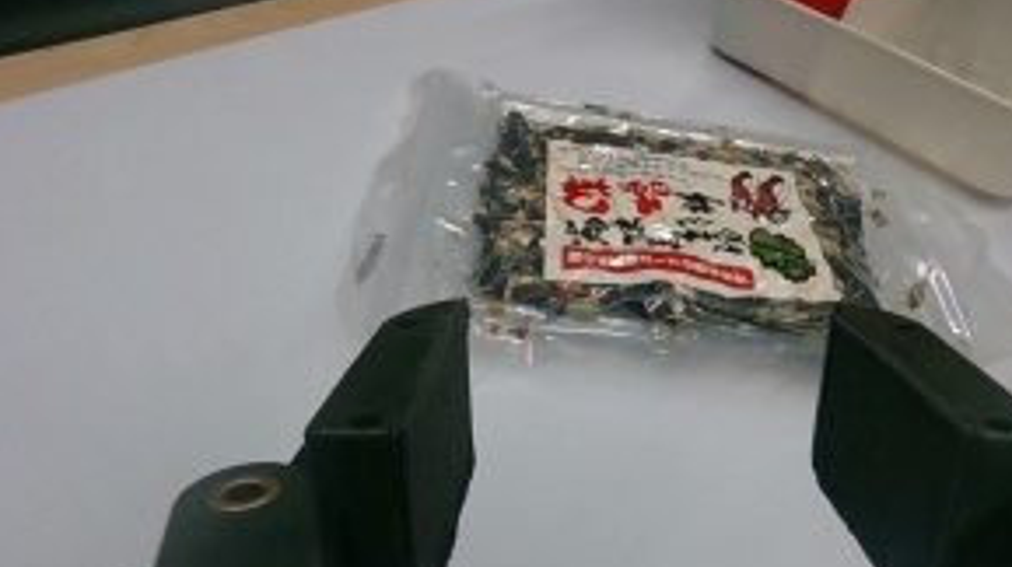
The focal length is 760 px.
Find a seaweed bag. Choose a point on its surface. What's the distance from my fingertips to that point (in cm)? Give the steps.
Where the fingertips would meet: pixel (631, 363), depth ~ 10.8 cm
Seaweed bag: pixel (618, 225), depth ~ 31.6 cm
Forward = object depth - fingertip depth = 31.6 - 10.8 = 20.8 cm
Right of the fingertips ~ 0.3 cm
Down from the fingertips ~ -6.7 cm
Total distance = sqrt(forward**2 + right**2 + down**2) = sqrt(20.8**2 + 0.3**2 + (-6.7)**2) = 21.9 cm
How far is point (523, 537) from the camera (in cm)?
23.2
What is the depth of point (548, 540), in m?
0.232
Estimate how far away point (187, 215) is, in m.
0.302
